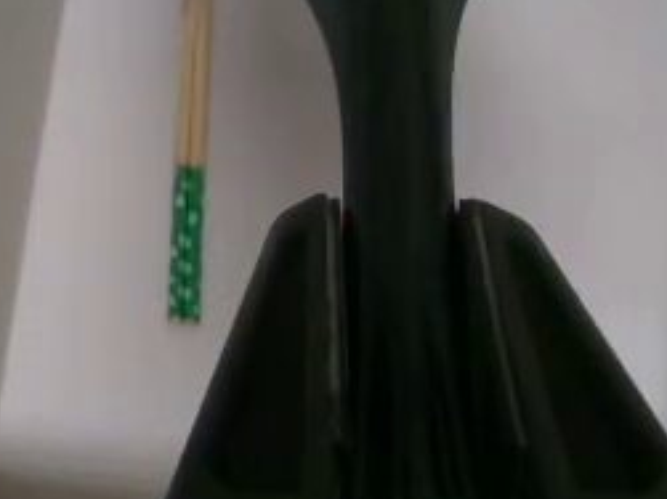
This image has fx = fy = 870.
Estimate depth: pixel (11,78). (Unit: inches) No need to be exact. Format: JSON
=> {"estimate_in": 15}
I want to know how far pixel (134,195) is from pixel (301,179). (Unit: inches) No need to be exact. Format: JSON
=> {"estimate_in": 3}
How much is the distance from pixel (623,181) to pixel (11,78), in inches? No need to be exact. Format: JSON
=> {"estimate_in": 11}
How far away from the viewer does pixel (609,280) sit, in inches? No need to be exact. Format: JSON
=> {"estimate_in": 15}
